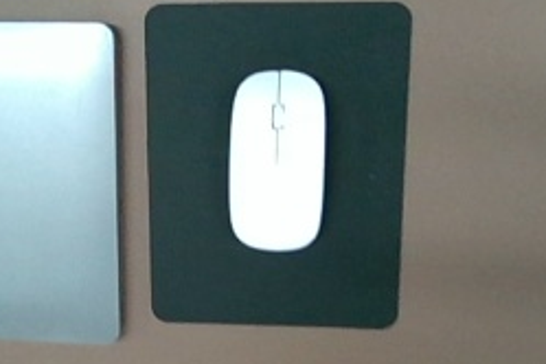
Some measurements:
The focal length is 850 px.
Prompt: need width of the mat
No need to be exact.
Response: 6 inches

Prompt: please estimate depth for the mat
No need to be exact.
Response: 22 inches

